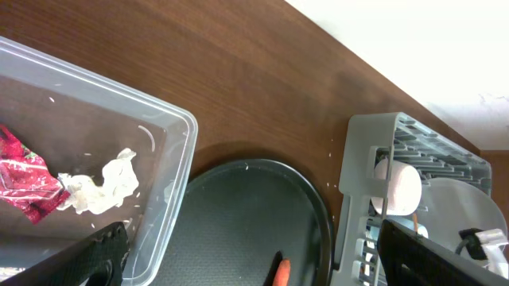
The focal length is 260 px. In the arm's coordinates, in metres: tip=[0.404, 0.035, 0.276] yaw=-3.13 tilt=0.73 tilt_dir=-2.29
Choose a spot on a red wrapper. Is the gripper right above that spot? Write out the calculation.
Red wrapper: at (33, 191)
Where the gripper would land: (142, 179)
Offset right in the image ≈ -0.110 m
Offset up in the image ≈ -0.009 m
Image right, in the arm's axes = (cos(yaw), sin(yaw)) = (cos(-3.13), sin(-3.13)) = (-1.000, -0.012)
Image up, in the arm's axes = (-sin(yaw), cos(yaw)) = (0.012, -1.000)
Move = offset right · image right + offset up · image up = -0.110 · (-1.000, -0.012) + (-0.009) · (0.012, -1.000) = (0.110, 0.010) m
Target = tip + move = (0.404, 0.035) + (0.110, 0.010) = (0.514, 0.045) m
Length of the move = √(0.110² + 0.010²) = 0.110 m
Lined up (within 0.02 m)? 0.110 ≥ 0.02, so no
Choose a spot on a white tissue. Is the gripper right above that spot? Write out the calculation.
White tissue: at (91, 198)
Where the gripper would land: (142, 179)
Offset right in the image ≈ -0.057 m
Offset up in the image ≈ -0.018 m
Image right, in the arm's axes = (cos(yaw), sin(yaw)) = (cos(-3.13), sin(-3.13)) = (-1.000, -0.012)
Image up, in the arm's axes = (-sin(yaw), cos(yaw)) = (0.012, -1.000)
Move = offset right · image right + offset up · image up = -0.057 · (-1.000, -0.012) + (-0.018) · (0.012, -1.000) = (0.057, 0.019) m
Target = tip + move = (0.404, 0.035) + (0.057, 0.019) = (0.461, 0.054) m
Length of the move = √(0.057² + 0.019²) = 0.060 m
Lined up (within 0.02 m)? 0.060 ≥ 0.02, so no
